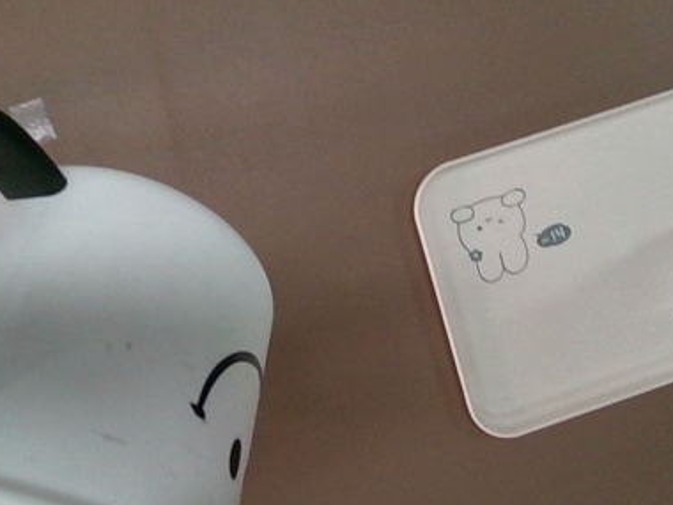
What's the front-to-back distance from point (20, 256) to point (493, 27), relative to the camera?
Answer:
Point (493, 27) is 39.5 cm farther back.
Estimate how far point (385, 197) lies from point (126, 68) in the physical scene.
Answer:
The distance is about 20.8 cm.
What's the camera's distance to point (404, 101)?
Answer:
It's roughly 52.0 cm from the lens.
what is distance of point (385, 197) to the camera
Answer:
Estimated at 52.2 cm.
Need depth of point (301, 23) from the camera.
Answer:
Maybe 50.2 cm.
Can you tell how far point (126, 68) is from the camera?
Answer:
The depth is 48.1 cm.
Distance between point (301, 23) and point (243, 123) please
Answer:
Just about 8.1 cm.
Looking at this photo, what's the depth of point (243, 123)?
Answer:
Somewhere near 49.9 cm.
